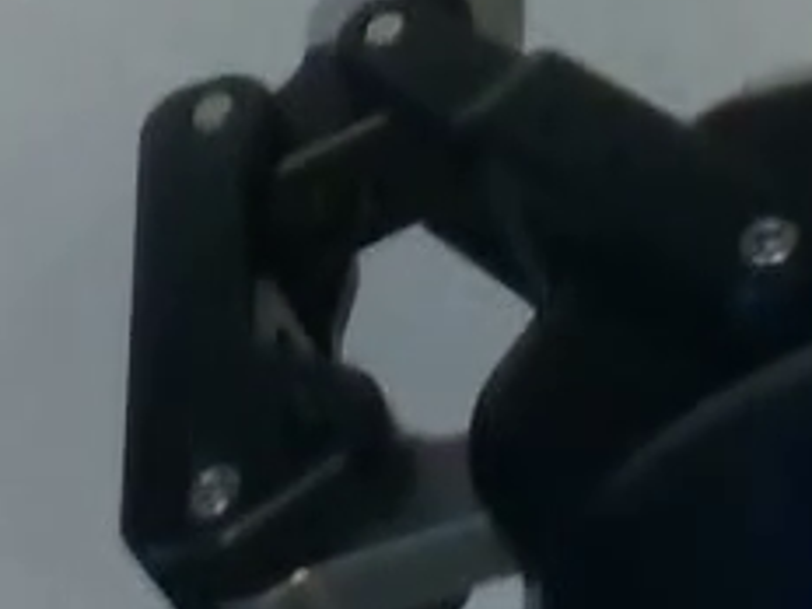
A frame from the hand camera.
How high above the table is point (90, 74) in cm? 0.0
